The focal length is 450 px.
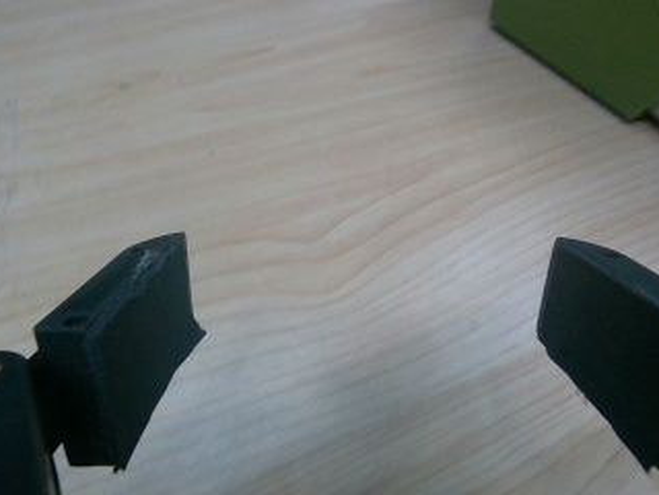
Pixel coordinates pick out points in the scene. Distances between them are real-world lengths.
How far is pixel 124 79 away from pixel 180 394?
204 mm

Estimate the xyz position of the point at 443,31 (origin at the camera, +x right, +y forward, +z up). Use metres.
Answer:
(0.073, 0.285, 0.137)

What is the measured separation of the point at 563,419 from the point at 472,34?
241 mm

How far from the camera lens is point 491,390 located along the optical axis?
13.6 cm

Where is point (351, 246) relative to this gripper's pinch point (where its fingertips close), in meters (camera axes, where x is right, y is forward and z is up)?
(0.000, 0.060, 0.008)

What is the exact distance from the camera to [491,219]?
7.10 inches

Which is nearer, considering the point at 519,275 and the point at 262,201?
the point at 519,275

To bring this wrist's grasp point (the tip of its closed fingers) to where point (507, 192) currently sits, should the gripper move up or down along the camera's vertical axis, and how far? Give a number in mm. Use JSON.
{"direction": "up", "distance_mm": 31}

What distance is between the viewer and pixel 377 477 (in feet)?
0.399

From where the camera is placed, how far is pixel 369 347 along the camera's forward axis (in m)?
0.146

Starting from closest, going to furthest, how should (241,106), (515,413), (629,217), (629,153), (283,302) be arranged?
(515,413), (283,302), (629,217), (629,153), (241,106)

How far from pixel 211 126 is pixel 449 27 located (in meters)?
0.171

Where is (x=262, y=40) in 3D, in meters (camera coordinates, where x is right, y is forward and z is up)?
(-0.043, 0.285, 0.132)

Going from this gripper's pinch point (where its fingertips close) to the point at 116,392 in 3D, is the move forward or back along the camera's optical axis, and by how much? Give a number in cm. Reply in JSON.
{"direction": "back", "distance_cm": 4.5}

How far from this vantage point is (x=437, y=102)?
23.4cm

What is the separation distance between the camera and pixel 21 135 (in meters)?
0.228

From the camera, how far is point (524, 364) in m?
0.141

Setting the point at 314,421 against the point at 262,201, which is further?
the point at 262,201

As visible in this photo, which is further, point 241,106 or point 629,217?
point 241,106

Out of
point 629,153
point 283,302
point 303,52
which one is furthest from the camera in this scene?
point 303,52

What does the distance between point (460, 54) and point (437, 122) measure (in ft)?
0.235

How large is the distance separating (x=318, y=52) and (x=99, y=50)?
14.2cm

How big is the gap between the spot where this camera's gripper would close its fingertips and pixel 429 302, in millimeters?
51

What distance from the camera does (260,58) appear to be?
269mm

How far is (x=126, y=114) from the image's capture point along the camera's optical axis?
0.237 m

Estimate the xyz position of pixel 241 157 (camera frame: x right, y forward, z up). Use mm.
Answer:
(-41, 210, 42)

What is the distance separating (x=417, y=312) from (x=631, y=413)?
0.081 m
